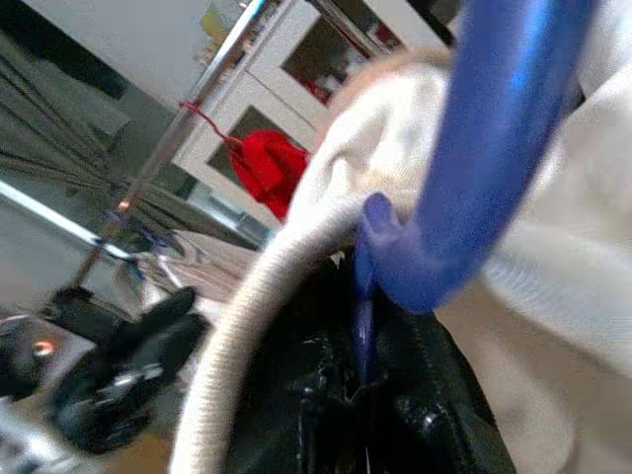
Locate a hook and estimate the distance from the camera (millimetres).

(484, 149), 53 mm

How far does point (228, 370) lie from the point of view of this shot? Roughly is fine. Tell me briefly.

62 mm from the camera.

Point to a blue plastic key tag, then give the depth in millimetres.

I can't tell, because I don't see any blue plastic key tag.

